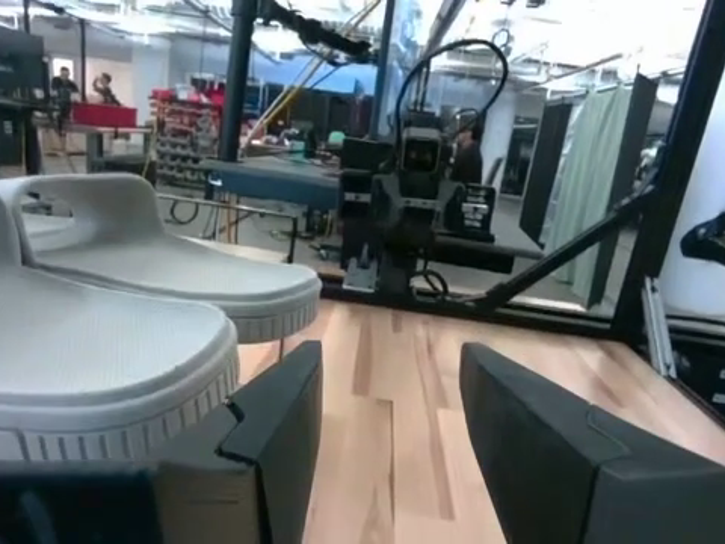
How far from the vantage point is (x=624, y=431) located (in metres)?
0.067

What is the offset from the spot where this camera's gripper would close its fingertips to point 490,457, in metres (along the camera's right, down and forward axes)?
(0.016, 0.013, -0.020)

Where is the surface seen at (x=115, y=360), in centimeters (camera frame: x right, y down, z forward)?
(-8.2, 2.9, 15.8)

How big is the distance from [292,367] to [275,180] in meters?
1.109

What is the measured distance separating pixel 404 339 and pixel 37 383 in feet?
1.799

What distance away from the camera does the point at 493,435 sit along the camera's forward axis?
87 millimetres

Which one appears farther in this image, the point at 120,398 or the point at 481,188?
the point at 481,188

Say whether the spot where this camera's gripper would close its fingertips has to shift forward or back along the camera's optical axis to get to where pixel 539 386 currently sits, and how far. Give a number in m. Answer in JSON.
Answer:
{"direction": "back", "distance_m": 0.028}

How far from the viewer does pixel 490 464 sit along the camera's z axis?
0.089 metres

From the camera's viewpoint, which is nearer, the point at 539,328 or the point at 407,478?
the point at 407,478

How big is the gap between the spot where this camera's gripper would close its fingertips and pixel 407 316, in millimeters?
656

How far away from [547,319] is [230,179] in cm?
78.7

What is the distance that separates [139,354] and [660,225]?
0.782m

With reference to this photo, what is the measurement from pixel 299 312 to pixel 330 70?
4.286 feet

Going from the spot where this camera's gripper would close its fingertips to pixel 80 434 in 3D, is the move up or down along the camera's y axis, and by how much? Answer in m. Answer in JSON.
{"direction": "down", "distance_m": 0.027}

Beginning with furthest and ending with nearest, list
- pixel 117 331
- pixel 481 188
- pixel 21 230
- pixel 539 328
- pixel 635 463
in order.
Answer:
pixel 539 328, pixel 481 188, pixel 21 230, pixel 117 331, pixel 635 463

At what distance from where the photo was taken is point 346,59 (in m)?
1.379

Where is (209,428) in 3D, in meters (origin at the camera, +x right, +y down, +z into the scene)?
(-0.021, 0.021, 0.066)

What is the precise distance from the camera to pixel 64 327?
0.176 meters

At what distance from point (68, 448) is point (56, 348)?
0.039 metres

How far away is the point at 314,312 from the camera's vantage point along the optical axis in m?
0.267

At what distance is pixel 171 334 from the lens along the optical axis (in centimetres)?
17.7

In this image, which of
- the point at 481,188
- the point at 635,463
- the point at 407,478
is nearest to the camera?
the point at 635,463

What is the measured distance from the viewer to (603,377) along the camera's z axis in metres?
0.630

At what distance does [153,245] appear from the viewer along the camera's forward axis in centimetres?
30.2

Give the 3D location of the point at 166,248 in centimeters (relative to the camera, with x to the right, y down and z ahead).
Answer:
(-12.0, -1.4, 29.7)
